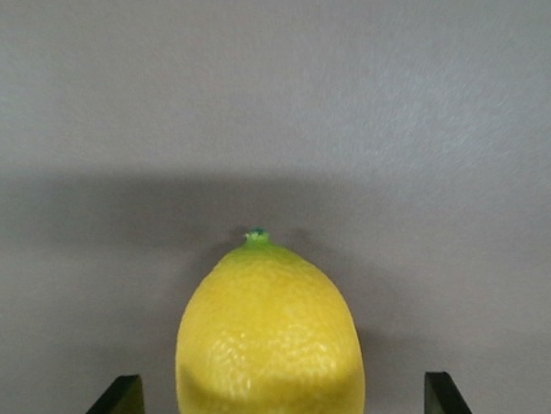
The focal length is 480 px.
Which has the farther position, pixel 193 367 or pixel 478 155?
pixel 478 155

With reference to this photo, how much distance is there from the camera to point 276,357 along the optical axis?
148 millimetres

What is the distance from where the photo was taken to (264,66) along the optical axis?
0.19 m

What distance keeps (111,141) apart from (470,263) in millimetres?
158

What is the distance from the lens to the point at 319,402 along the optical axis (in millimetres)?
148

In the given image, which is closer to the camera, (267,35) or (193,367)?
(193,367)

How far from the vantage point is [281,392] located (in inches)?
5.73

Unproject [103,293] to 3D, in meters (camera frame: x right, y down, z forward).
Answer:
(-0.073, 0.037, 0.209)

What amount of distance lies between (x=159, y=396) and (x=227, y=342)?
7.9 centimetres

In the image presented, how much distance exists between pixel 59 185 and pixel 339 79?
12.3cm

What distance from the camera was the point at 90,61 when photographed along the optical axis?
0.20 metres

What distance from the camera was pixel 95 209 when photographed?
0.674ft

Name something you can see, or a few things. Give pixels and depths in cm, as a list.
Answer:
- lemon (271, 372): 14.7 cm

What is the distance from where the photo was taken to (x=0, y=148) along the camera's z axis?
8.11 inches

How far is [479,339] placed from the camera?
7.82 inches

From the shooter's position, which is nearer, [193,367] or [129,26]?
[193,367]

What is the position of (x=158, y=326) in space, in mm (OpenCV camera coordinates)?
(-49, 51, 209)

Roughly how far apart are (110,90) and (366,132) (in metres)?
0.11
